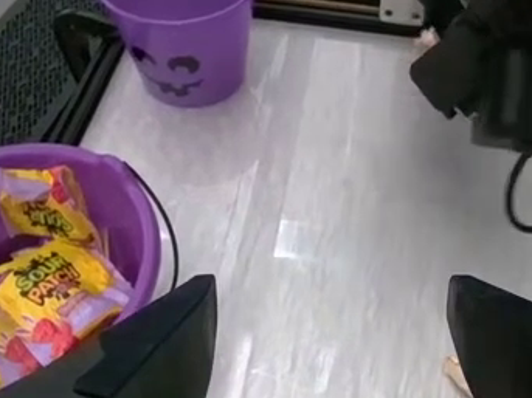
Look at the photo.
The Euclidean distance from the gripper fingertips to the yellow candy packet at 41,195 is 26.9 cm.
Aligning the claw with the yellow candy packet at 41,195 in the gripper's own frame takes 16.9 cm left and 3.9 cm down.
